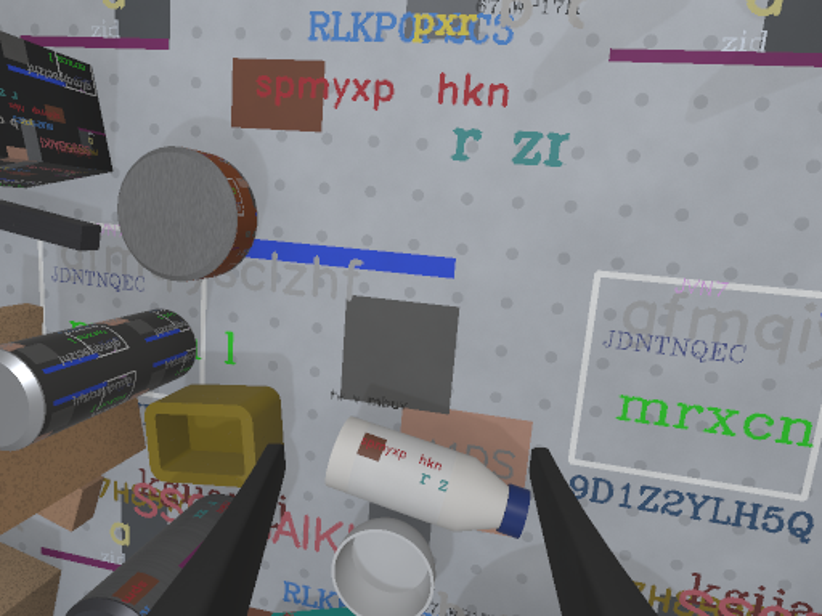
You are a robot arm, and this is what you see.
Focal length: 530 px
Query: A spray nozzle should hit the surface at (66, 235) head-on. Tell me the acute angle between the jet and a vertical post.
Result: About 0°
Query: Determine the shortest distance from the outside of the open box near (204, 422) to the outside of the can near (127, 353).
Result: About 0.008m
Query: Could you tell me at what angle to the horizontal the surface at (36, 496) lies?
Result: About 90°
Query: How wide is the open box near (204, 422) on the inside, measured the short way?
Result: About 0.040m
